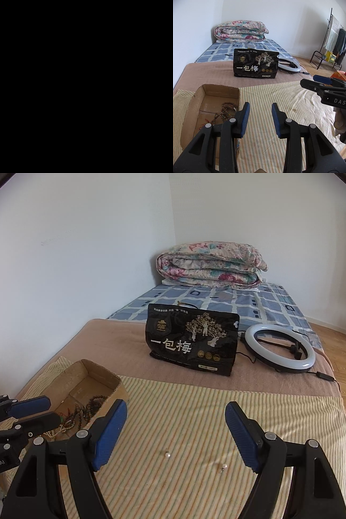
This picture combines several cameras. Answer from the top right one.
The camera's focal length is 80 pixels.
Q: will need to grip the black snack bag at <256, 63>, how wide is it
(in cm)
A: 15.1cm
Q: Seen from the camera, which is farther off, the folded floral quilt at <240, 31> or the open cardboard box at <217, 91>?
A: the folded floral quilt
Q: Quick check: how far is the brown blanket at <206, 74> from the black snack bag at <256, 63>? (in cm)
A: 29.7cm
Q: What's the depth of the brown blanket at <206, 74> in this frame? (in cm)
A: 40.8cm
